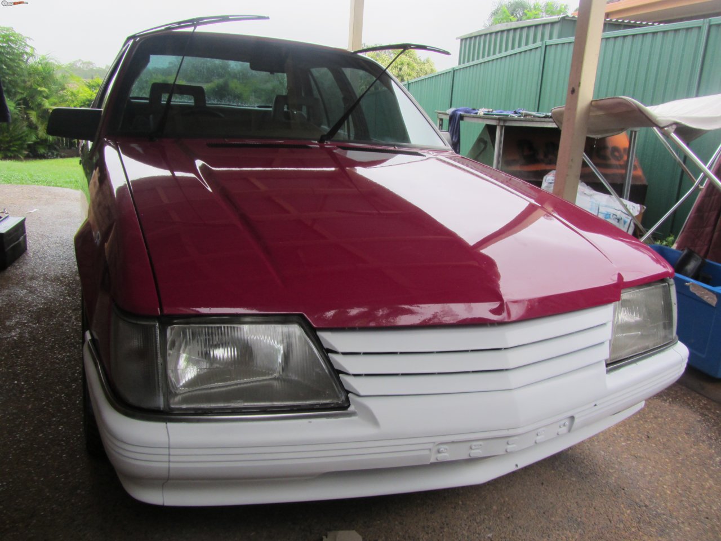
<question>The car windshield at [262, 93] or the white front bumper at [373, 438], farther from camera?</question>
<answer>the car windshield</answer>
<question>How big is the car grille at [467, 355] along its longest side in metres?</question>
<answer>about 0.75 m</answer>
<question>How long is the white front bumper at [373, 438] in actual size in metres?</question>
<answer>about 1.55 m</answer>
